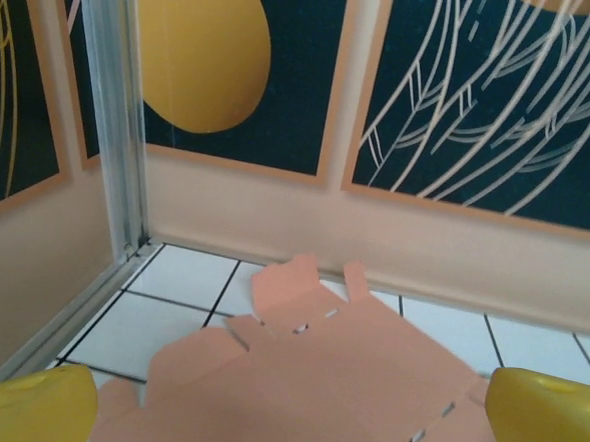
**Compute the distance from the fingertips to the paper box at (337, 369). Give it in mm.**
292 mm

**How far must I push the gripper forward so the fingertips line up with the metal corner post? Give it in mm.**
398 mm

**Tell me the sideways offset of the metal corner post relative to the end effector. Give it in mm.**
198 mm to the left

